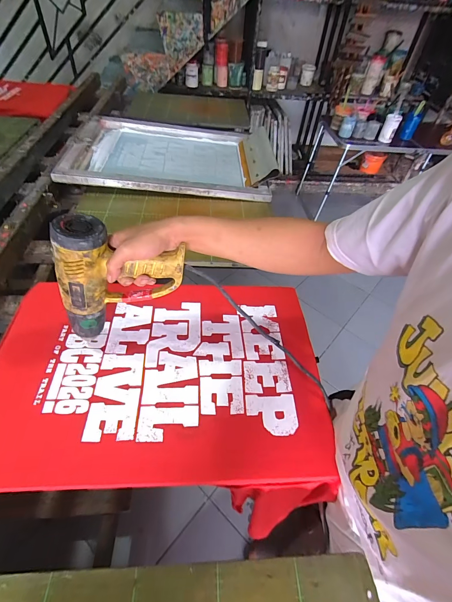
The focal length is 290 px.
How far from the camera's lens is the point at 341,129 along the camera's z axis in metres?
2.039

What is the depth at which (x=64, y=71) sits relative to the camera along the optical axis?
211.4cm

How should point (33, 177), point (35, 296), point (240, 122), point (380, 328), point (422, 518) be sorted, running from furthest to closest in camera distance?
1. point (380, 328)
2. point (240, 122)
3. point (33, 177)
4. point (35, 296)
5. point (422, 518)

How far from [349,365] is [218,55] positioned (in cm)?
250.3

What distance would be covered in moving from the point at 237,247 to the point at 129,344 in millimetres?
294

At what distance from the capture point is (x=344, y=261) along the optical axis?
412 mm

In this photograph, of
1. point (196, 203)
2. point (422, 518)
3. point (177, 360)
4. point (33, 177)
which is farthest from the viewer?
point (33, 177)

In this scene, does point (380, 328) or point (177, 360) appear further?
point (380, 328)

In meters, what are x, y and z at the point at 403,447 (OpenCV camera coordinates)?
(0.164, 0.136, 0.264)

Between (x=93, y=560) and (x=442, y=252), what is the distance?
1383 mm

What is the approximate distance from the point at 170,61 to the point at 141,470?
7.878 feet

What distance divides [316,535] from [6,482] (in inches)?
20.59

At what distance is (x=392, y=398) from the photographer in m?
0.291

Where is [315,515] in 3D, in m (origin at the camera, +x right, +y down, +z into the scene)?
(0.173, 0.416, 0.554)

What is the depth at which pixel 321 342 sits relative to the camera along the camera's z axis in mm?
1766

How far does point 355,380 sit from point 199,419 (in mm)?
1402

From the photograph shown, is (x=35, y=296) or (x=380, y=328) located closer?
(x=35, y=296)

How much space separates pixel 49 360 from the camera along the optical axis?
533mm

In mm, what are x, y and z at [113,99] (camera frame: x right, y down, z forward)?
(-530, -952, 1348)

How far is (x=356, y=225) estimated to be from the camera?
370 millimetres

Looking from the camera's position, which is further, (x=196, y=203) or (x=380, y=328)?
(x=380, y=328)

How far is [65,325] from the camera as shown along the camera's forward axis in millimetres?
578

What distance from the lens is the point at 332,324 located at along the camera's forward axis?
1.793m
